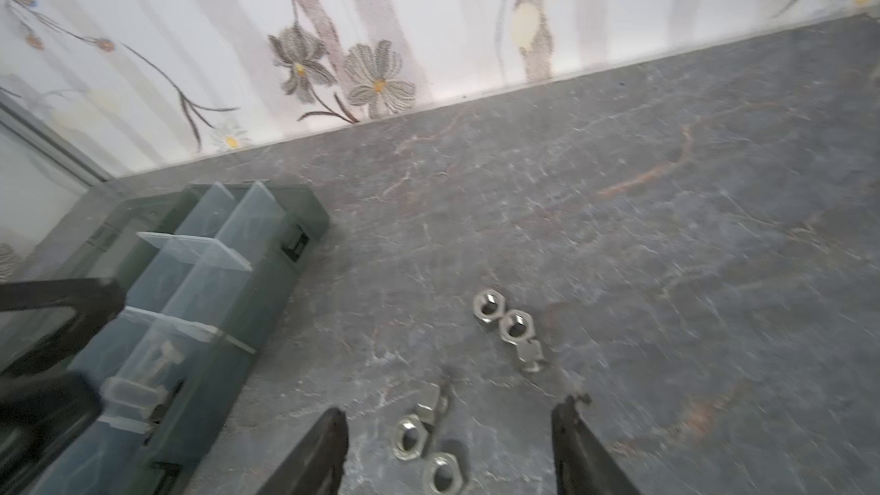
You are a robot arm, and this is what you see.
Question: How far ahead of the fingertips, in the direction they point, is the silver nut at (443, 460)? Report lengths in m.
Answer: 0.08 m

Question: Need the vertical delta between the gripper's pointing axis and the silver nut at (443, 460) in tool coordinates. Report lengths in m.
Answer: Down: 0.13 m

